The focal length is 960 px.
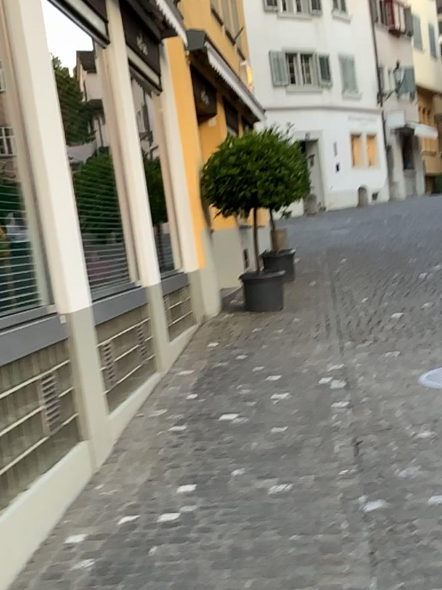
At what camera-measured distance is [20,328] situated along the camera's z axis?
178 inches

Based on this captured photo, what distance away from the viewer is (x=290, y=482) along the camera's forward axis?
15.6ft

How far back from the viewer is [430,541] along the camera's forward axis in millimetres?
3803

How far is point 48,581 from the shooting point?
149 inches

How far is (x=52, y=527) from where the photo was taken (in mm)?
4457

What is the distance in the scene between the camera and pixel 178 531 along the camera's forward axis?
4221 millimetres

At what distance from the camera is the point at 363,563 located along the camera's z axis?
3669 mm
